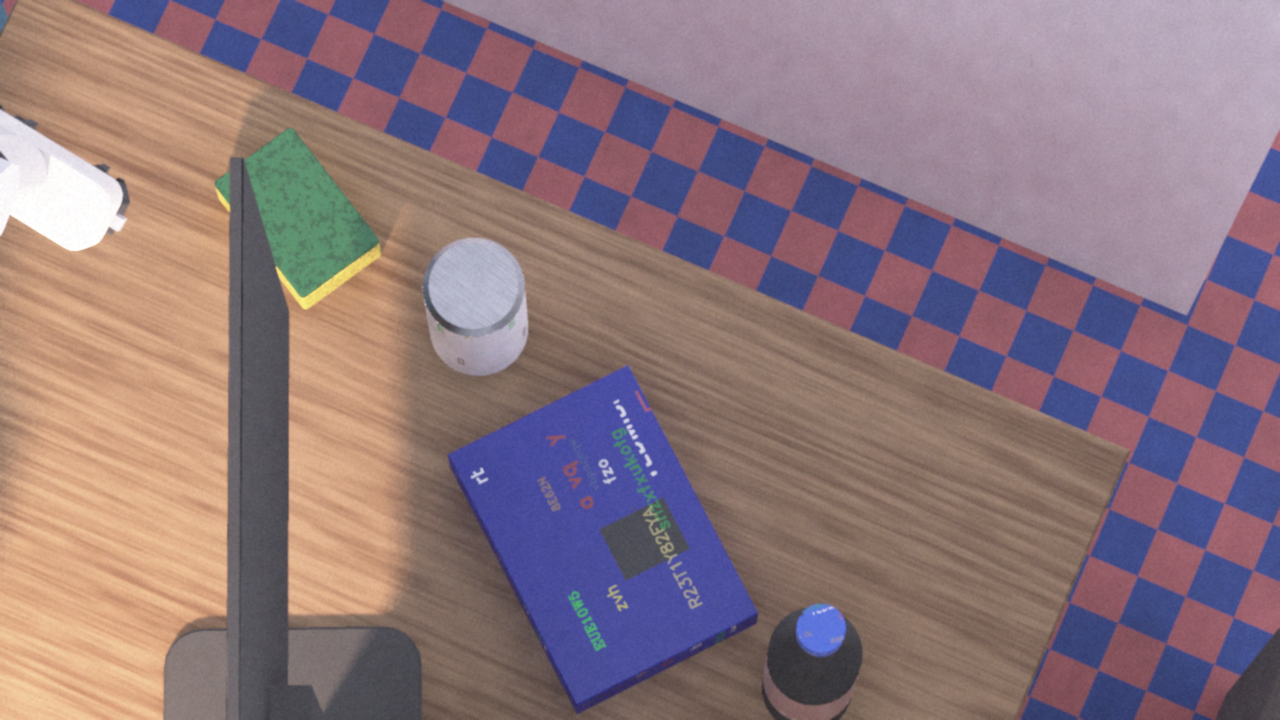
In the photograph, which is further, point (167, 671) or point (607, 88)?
point (607, 88)

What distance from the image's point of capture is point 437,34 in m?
3.892

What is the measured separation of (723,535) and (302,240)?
0.343 m

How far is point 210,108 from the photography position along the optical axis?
3.154 meters

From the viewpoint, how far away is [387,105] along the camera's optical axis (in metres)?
3.878

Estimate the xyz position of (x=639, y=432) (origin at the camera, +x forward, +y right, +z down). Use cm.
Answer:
(306.3, 0.0, 4.8)

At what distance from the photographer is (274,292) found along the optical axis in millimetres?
2883

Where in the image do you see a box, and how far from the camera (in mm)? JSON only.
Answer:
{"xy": [602, 539], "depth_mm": 3047}

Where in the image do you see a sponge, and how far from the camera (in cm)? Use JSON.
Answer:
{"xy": [305, 219], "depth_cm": 309.8}

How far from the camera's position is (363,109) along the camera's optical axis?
152.64 inches

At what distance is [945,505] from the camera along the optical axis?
3.093 m

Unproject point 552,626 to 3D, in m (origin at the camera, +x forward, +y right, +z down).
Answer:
(3.033, -0.057, 0.174)

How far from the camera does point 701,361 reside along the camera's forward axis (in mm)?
3115

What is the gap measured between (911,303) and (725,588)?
842 mm

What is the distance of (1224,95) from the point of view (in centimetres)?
327.6

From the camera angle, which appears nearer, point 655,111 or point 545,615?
point 545,615

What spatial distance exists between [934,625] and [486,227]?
1.327 ft

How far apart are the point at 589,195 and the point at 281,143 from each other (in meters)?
0.776
